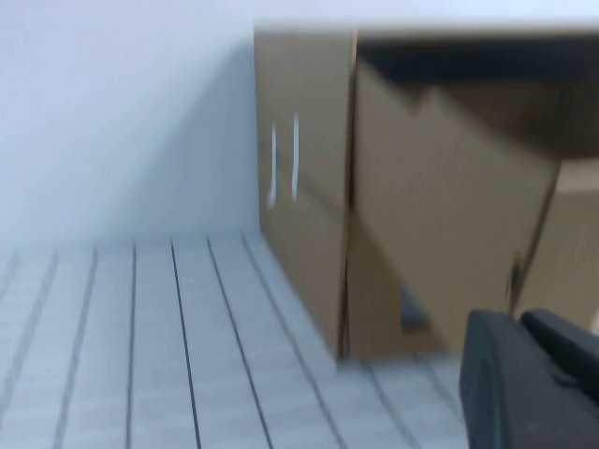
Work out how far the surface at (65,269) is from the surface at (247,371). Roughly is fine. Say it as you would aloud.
twelve inches
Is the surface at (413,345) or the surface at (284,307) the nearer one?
the surface at (413,345)
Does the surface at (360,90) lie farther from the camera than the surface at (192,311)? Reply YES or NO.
NO
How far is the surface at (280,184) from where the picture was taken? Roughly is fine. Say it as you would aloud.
twenty-four inches
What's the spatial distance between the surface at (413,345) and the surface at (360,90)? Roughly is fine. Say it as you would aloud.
nine inches
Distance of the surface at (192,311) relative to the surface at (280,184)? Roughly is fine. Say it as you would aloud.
six inches
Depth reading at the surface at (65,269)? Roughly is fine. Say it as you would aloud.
twenty-six inches
